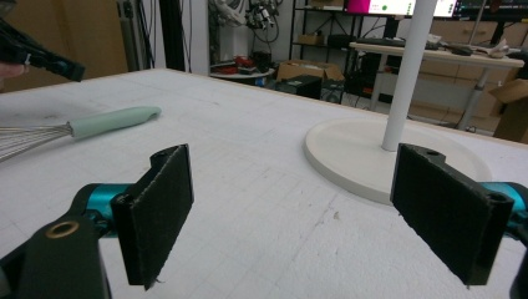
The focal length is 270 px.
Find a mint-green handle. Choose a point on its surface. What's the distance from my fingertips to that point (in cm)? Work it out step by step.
Where the fingertips would meet: pixel (285, 165), depth ~ 11.2 cm
Mint-green handle: pixel (90, 126), depth ~ 34.3 cm
Ahead = object depth - fingertip depth = 34.3 - 11.2 = 23.1 cm
Right of the fingertips ~ -23.0 cm
Down from the fingertips ~ -3.6 cm
Straight-line distance = sqrt(ahead**2 + right**2 + down**2) = sqrt(23.1**2 + (-23.0)**2 + (-3.6)**2) = 32.8 cm
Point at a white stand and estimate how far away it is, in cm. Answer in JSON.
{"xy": [346, 156], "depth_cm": 30.9}
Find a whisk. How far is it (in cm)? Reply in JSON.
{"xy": [39, 133], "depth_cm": 32.6}
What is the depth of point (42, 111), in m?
0.432
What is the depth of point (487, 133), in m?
2.106
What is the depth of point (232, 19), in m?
3.082
